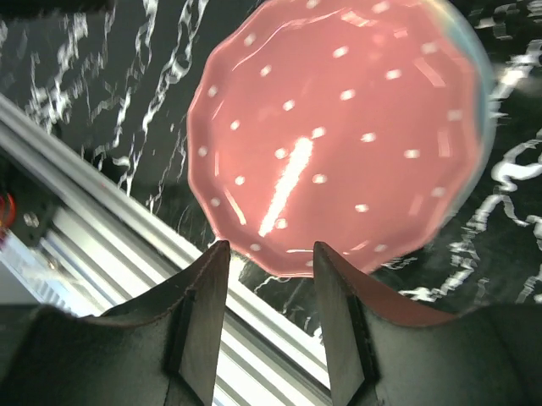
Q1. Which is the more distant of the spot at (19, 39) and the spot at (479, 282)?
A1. spot at (19, 39)

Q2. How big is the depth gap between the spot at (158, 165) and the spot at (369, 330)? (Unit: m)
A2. 0.25

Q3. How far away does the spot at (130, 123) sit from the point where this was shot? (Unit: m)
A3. 0.33

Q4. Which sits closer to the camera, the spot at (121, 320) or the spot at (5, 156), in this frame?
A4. spot at (121, 320)

